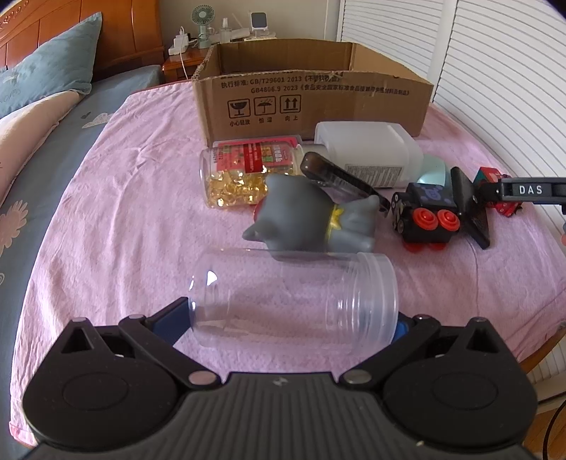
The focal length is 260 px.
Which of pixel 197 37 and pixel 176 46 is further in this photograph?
pixel 197 37

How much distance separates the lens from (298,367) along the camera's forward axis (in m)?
0.13

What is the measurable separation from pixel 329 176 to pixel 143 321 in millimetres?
117

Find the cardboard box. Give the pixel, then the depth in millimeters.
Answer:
(311, 102), 225 millimeters

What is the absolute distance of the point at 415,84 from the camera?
21.4 centimetres

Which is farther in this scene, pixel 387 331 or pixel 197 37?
pixel 197 37

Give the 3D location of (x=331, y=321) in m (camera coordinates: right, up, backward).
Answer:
(0.023, -0.037, -0.110)

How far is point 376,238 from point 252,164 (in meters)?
0.10

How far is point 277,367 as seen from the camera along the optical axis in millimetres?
128

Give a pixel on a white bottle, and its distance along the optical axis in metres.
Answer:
(371, 153), 0.189 metres

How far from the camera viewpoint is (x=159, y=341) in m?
0.07

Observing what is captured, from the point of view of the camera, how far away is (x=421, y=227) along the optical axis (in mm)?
155

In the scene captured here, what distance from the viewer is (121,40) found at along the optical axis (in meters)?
0.70

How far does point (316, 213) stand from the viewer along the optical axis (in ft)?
0.47

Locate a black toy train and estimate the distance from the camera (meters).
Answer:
(428, 212), 0.160 meters

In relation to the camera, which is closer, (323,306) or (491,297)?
(323,306)

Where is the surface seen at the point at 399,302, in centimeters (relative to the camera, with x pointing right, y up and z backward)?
(7.6, -4.1, -15.1)

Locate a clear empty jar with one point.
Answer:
[297,297]

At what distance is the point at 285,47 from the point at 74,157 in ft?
1.53

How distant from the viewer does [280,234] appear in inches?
5.61

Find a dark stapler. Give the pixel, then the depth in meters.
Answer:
(340, 176), 0.143 meters

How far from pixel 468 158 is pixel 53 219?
1.593 feet
